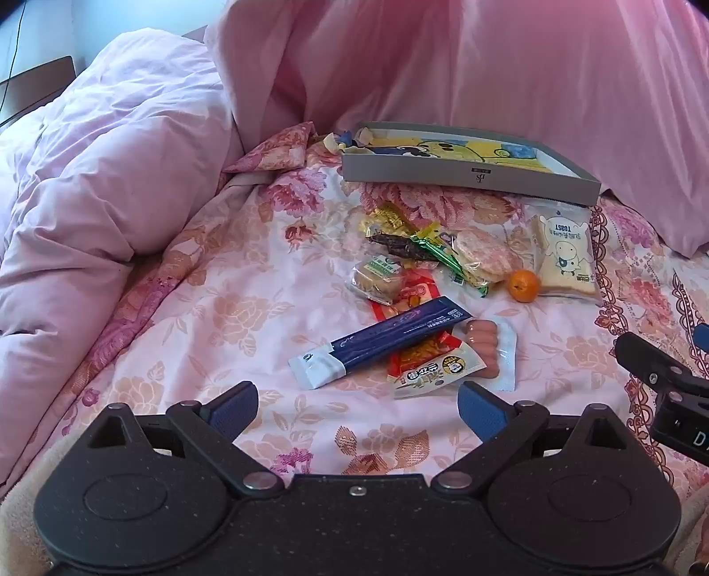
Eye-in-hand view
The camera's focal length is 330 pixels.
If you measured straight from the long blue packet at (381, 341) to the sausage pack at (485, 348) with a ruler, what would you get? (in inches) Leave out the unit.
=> 3.6
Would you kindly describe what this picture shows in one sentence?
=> A black robotic gripper faces a group of packaged snacks, a small orange fruit and a shallow grey box laid out on pink floral bedding.
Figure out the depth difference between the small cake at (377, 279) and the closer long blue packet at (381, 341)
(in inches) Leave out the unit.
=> 1.7
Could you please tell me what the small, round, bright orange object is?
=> A small orange citrus fruit
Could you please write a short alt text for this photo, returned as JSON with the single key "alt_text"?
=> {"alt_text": "Packaged snacks and a small orange fruit on pink floral fabric, with a shallow box behind and a black gripper in front"}
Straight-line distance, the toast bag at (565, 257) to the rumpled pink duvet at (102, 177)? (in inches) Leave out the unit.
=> 21.0
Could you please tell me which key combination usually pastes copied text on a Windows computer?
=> Ctrl+V
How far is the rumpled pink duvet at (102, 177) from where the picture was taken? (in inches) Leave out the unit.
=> 10.1
